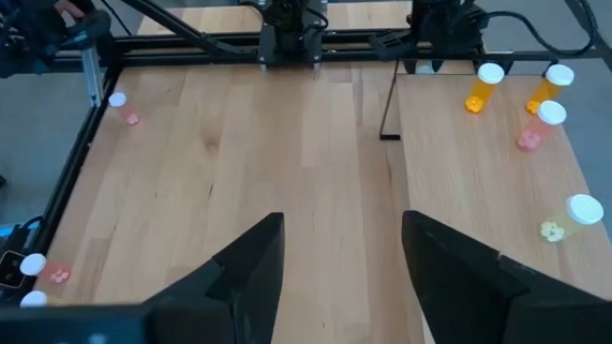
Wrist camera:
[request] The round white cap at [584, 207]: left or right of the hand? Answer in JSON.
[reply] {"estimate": "right"}
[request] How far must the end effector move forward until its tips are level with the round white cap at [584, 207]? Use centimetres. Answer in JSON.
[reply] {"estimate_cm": 16.6}
